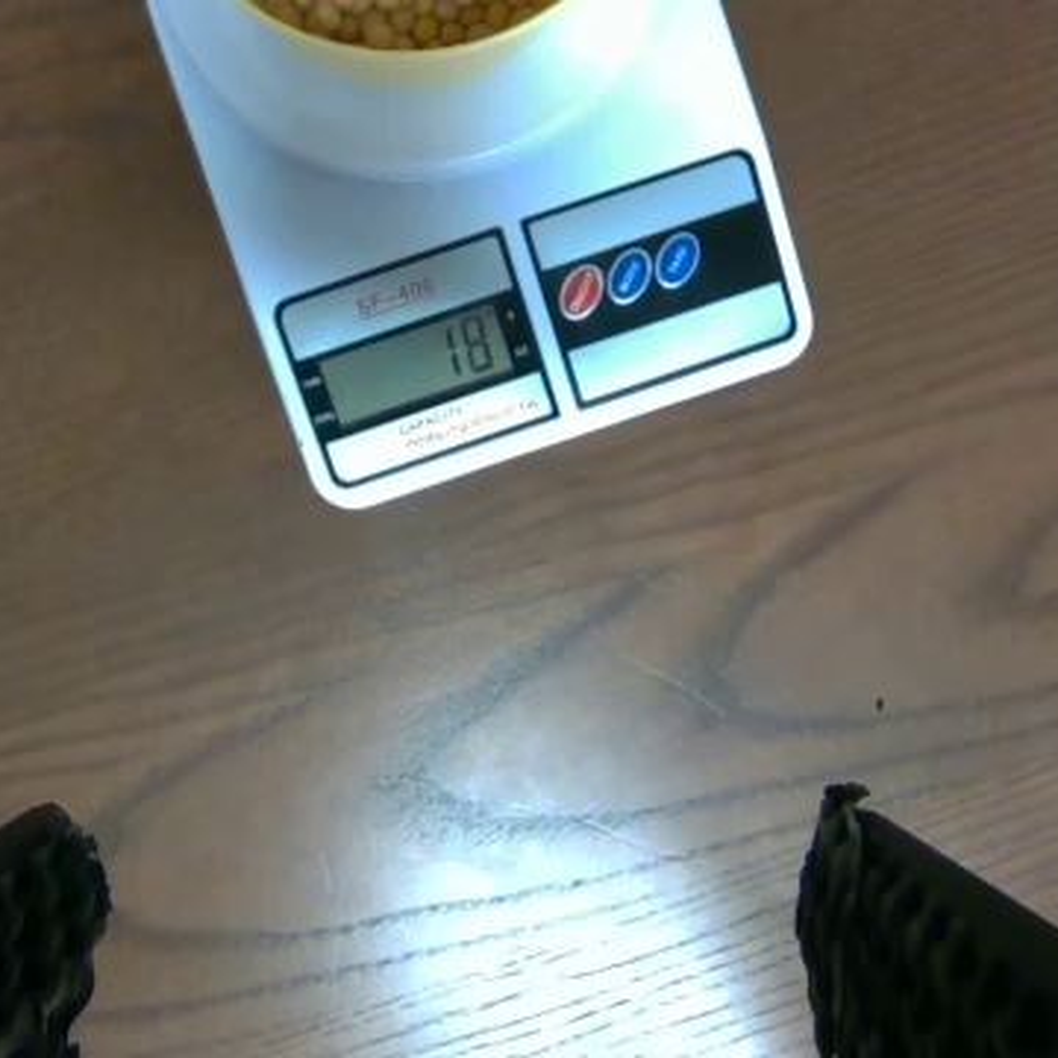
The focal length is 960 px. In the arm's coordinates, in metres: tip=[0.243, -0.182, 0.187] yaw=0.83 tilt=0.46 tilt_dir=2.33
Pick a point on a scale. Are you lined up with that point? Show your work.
Scale: at (477, 324)
Going straight down, the gripper lands at: (427, 640)
Offset right in the picture ≈ 0.013 m
Offset up in the picture ≈ 0.092 m
Picture right, in the arm's axes = (cos(yaw), sin(yaw)) = (cos(0.83), sin(0.83)) = (0.675, 0.738)
Picture up, in the arm's axes = (-sin(yaw), cos(yaw)) = (-0.738, 0.675)
Move = offset right · picture right + offset up · picture up = 0.013 · (0.675, 0.738) + 0.092 · (-0.738, 0.675) = (-0.059, 0.072) m
Goal = tip + move = (0.243, -0.182) + (-0.059, 0.072) = (0.184, -0.110) m
Length of the move = √((-0.059)² + 0.072²) = 0.093 m
Lined up (within 0.02 m)? 0.093 ≥ 0.02, so no
